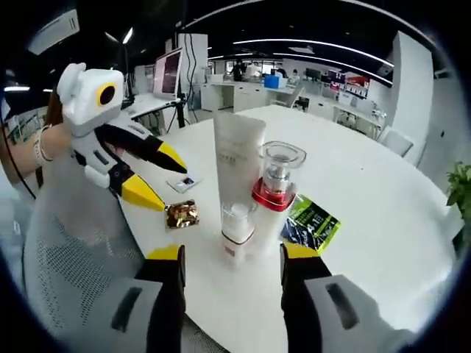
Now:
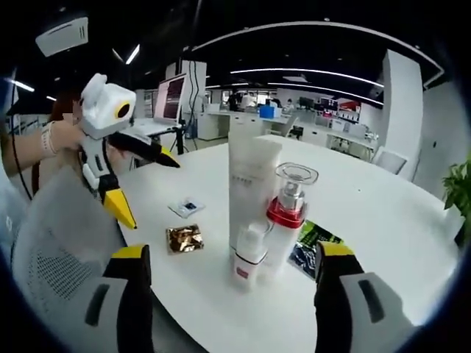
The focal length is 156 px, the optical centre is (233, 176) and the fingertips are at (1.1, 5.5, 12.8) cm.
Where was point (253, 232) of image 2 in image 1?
[235, 213]
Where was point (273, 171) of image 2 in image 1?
[256, 151]
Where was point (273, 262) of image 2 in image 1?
[260, 241]
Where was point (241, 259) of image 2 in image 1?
[227, 238]
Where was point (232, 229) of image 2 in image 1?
[222, 206]
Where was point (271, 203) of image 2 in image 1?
[257, 183]
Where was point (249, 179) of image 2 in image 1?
[233, 158]
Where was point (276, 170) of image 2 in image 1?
[259, 149]
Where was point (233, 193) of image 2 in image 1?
[220, 171]
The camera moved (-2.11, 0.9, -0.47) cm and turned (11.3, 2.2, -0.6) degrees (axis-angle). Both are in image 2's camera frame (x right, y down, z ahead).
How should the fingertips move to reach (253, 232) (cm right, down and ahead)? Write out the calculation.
Match in image 1: (235, 213)
Lens distortion: small
With the camera's turn undone = (235, 213) rotated by (-11.3, -2.2, 0.6) degrees = (228, 248)
Parallax in x = 228 - 253 = -25 px
Pixels from centre = 228 - 233 = -5 px
Depth = (focal length × move right - pixels from centre × move ahead) / parallax = (156 × (-2.11) - (-5) × (-0.47)) / (-25) = (-329.16 - 2.35) / (-25) = -331.51 / (-25) = 13.3 cm
Right of the camera ≈ 1.8 cm
Down from the camera ≈ 5.0 cm
Offset = (right, down, depth) - fingertips = (1.8, 5.0, 13.3) - (1.1, 5.5, 12.8) = (0.7, -0.5, 0.5) cm
Between the fingers? yes
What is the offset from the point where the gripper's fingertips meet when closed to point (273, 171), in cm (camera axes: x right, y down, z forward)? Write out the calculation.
Match in image 1: (256, 151)
Lens distortion: small
With the camera's turn undone = (256, 151) rotated by (-11.3, -2.2, 0.6) degrees = (250, 182)
Parallax in x = 250 - 273 = -23 px
Pixels from centre = 250 - 233 = 17 px
Depth = (focal length × move right - pixels from centre × move ahead) / parallax = (156 × (-2.11) - 17 × (-0.47)) / (-23) = (-329.16 - (-7.99)) / (-23) = -321.17 / (-23) = 14.0 cm
Right of the camera = (x - centre x) × depth / focal length = (273 - 233) × 14.0 / 156 = 3.6 cm
Down from the camera = (y - centre y) × depth / focal length = (171 - 176) × 14.0 / 156 = -0.4 cm
Offset = (right, down, depth) - fingertips = (3.6, -0.4, 14.0) - (1.1, 5.5, 12.8) = (2.5, -5.9, 1.2) cm
Between the fingers? no
